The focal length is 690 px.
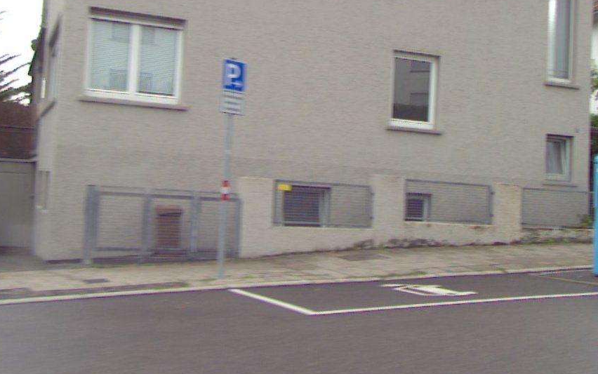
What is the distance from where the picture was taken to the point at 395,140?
578 inches

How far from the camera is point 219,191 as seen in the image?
1174 cm

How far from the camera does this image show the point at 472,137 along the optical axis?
610 inches

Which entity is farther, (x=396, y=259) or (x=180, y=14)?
(x=180, y=14)

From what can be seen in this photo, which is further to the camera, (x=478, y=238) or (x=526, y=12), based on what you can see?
(x=526, y=12)

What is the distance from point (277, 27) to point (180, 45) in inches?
78.8

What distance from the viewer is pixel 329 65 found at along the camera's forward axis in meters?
13.9

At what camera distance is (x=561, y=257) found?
1224cm

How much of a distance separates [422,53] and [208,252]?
21.6ft

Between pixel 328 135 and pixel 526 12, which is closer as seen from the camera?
pixel 328 135

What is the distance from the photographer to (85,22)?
12065 millimetres

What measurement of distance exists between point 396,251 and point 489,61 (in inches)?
221

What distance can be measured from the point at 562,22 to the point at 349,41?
19.9ft

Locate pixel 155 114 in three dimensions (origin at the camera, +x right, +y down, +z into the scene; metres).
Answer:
(-2.64, -1.28, 12.46)

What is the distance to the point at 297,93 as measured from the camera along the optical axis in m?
13.7

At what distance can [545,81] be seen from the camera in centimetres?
1629

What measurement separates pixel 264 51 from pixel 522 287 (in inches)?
258

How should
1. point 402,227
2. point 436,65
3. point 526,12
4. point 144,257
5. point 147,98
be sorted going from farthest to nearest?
point 526,12 > point 436,65 > point 402,227 > point 147,98 > point 144,257

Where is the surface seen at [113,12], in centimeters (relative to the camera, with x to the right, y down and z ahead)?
(-339, -306, 1223)

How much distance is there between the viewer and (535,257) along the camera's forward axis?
40.0 feet

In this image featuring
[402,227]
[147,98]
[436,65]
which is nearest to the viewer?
[147,98]

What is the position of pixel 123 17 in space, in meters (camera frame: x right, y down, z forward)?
(-3.26, -3.00, 12.41)

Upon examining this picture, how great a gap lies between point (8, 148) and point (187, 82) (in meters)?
8.80
